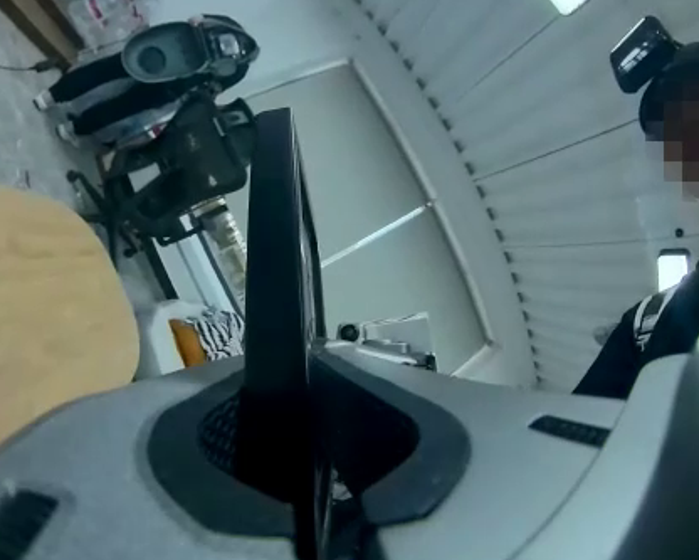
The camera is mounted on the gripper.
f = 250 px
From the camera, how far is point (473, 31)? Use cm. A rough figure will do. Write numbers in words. One hundred twenty-four centimetres.
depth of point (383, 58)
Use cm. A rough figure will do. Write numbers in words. One hundred ninety-five centimetres.
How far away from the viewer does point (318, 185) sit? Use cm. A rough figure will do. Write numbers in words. Two hundred eleven centimetres.
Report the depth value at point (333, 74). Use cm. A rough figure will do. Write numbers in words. Two hundred two centimetres.
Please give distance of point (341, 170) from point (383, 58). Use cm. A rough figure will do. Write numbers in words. One hundred twenty-eight centimetres.
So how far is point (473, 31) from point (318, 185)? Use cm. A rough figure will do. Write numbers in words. One hundred seventy-four centimetres.
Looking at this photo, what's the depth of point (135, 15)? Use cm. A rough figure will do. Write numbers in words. Eighty-four centimetres.
